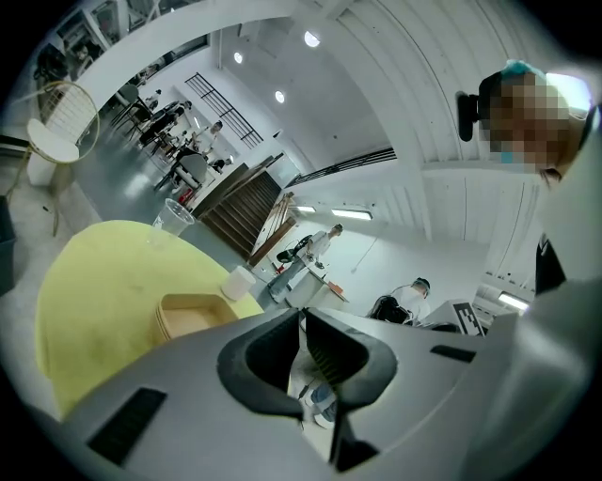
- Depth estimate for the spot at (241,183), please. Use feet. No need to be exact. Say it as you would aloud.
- Twelve feet
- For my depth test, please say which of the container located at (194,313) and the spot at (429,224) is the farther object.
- The spot at (429,224)
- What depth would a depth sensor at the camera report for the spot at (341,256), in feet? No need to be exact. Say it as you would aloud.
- Ten feet
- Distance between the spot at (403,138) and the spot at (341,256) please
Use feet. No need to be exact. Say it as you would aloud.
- Eight feet
